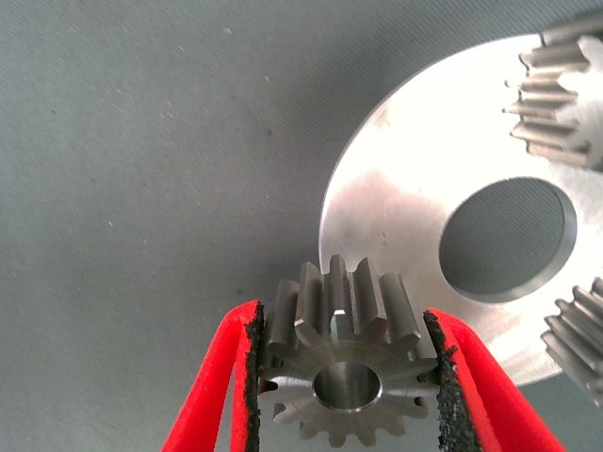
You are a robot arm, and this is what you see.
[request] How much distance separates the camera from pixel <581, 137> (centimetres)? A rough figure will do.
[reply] About 9 cm.
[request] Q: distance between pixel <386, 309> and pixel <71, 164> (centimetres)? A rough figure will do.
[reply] About 11 cm.
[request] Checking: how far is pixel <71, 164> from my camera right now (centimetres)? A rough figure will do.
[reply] About 12 cm.
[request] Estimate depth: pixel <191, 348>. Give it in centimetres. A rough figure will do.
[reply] About 15 cm.
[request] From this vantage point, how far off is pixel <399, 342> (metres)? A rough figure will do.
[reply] About 0.08 m.
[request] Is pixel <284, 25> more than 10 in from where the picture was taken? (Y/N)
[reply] N.
